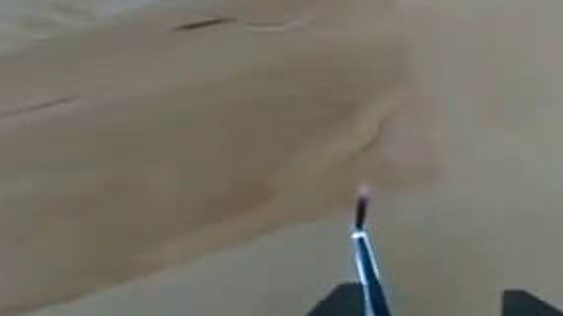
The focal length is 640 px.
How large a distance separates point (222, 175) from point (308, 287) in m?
0.03

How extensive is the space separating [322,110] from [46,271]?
55 millimetres

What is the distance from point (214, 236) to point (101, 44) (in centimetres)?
3.7

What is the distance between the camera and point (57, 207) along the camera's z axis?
115 millimetres

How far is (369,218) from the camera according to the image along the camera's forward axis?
0.378 feet

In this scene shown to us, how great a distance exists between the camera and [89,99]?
0.370 feet

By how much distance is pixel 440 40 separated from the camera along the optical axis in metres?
0.11

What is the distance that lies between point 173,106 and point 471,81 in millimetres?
53

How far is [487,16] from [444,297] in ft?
0.17

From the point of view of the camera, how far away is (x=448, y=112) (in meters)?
0.11

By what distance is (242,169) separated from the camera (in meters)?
0.11

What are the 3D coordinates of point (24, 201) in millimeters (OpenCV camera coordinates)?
(-43, 8, 114)

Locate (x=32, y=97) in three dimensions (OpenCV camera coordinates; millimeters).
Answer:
(-40, -10, 113)

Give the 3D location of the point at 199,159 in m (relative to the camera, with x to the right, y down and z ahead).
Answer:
(-0.014, 0.001, 0.114)

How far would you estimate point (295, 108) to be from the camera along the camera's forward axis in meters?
0.11

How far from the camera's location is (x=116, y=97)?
113mm

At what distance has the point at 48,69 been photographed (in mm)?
112

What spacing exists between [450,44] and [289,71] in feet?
0.10
